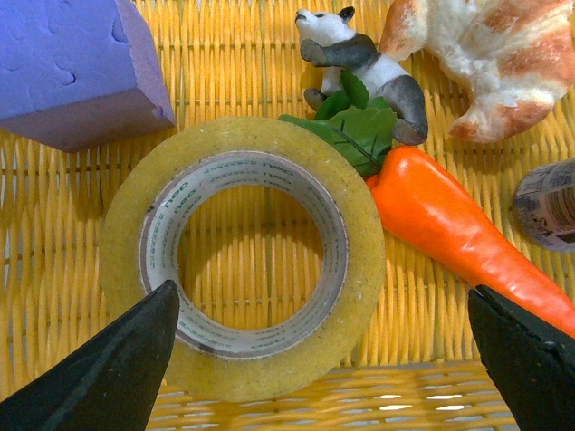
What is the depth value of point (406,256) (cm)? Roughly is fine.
Around 19 cm.
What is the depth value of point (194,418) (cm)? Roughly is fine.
Around 16 cm.
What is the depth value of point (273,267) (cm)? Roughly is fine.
Around 19 cm.
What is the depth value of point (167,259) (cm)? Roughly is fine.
Around 16 cm.
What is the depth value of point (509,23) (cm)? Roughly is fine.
Around 17 cm.
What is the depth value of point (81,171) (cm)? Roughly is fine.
Around 19 cm.
